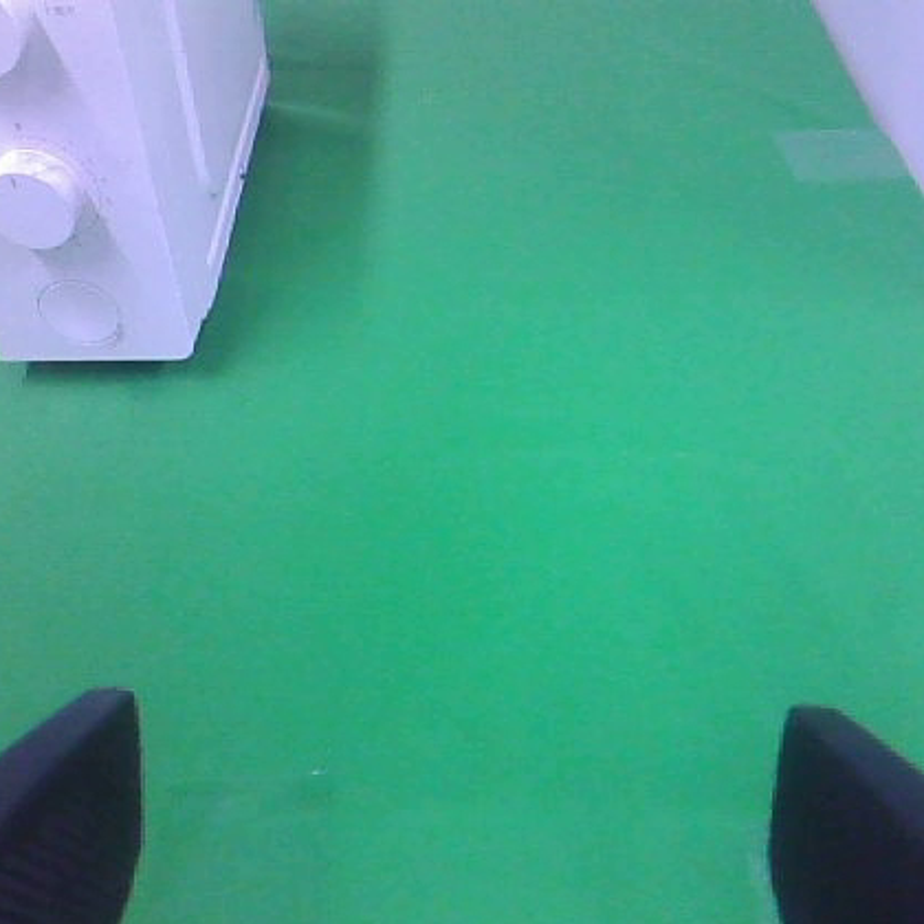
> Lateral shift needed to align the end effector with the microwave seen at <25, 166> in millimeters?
Left 164 millimeters
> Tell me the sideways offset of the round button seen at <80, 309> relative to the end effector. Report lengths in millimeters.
Left 163 millimeters
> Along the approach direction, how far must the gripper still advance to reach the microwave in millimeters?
345 millimeters
